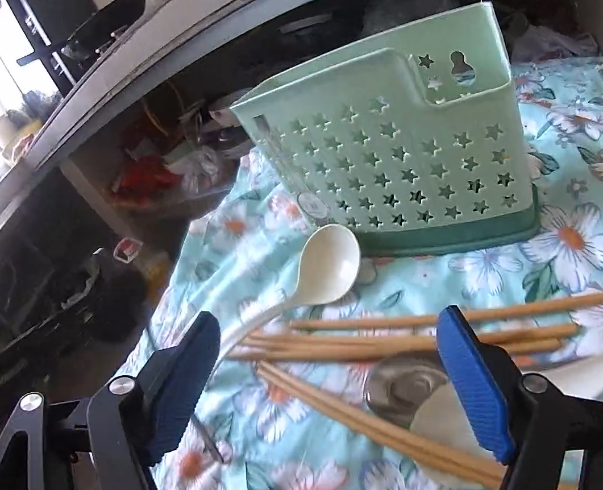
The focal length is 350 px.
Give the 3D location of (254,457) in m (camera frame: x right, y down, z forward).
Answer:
(-0.033, 0.140, 0.198)

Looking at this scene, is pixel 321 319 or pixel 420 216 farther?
pixel 321 319

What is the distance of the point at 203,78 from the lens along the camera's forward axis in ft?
3.668

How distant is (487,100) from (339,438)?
0.200 meters

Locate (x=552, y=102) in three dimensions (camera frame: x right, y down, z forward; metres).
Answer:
(0.257, -0.145, 0.270)

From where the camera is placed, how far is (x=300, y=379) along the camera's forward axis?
219 mm

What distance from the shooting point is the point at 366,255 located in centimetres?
26.2

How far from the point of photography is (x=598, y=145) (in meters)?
0.194

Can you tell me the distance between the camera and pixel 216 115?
2.708 ft

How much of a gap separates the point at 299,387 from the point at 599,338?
18.4 cm

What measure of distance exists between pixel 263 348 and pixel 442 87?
0.731ft

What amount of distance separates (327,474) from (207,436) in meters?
0.101

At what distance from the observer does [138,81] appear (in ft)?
1.852

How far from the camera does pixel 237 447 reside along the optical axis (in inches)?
8.24

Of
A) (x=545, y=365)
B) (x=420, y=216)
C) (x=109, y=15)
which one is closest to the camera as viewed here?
(x=545, y=365)

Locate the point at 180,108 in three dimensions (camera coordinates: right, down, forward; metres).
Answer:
(-0.478, -0.522, 1.228)

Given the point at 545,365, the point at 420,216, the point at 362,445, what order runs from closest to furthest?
the point at 545,365 < the point at 362,445 < the point at 420,216

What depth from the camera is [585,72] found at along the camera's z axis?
27.5 cm

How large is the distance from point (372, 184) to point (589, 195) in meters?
0.153

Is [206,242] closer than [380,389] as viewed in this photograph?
No

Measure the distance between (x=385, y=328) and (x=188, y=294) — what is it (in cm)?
21.7

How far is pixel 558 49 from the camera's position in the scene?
371mm

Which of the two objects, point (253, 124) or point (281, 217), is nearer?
point (253, 124)
